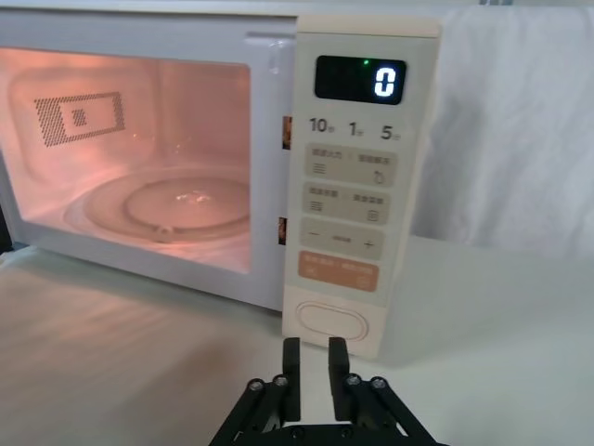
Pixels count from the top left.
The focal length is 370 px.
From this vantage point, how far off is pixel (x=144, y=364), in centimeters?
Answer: 29.1 centimeters.
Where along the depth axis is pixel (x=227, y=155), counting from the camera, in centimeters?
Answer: The camera is 60.8 centimeters from pixel (x=227, y=155).
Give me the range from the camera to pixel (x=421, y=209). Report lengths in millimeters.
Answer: 600 millimeters from the camera.
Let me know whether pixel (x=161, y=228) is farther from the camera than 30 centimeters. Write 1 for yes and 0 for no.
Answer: 1
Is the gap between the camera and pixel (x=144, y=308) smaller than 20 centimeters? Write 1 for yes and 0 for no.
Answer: 0
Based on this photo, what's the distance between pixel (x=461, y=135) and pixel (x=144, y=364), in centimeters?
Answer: Looks like 50.7 centimeters.
